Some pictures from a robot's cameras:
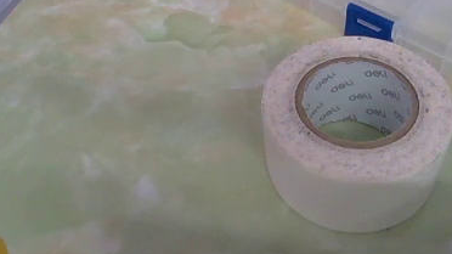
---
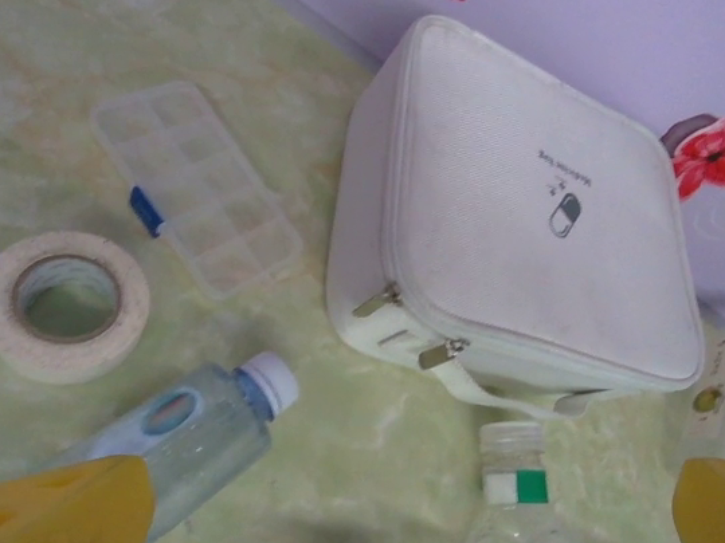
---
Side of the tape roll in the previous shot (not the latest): right.
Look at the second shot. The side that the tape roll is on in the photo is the left.
